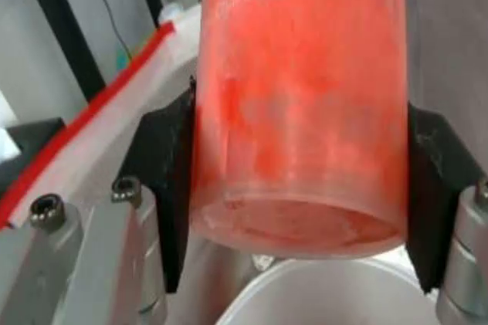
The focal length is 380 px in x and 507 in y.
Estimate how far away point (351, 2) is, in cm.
9.4
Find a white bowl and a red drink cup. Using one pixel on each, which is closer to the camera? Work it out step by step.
White bowl: at (322, 313), depth: about 36.0 cm
Red drink cup: at (303, 66), depth: about 9.0 cm
Comparison: 9.0 < 36.0
Closer: red drink cup
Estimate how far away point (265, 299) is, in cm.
36.0
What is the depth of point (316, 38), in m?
0.091
